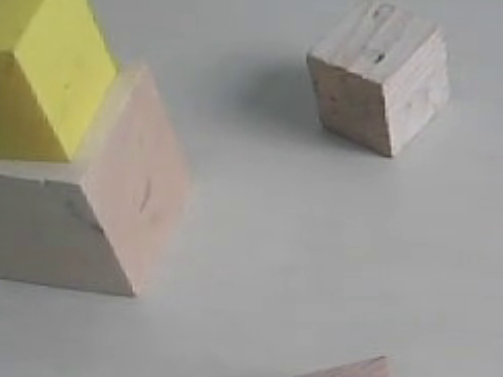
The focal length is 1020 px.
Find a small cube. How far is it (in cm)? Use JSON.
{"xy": [379, 67], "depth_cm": 49.1}
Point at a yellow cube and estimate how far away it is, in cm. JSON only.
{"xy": [3, 56], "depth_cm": 40.1}
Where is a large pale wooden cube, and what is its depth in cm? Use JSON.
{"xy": [85, 222], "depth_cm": 45.7}
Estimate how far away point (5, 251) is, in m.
0.497
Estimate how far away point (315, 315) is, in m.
0.472
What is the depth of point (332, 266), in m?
0.488
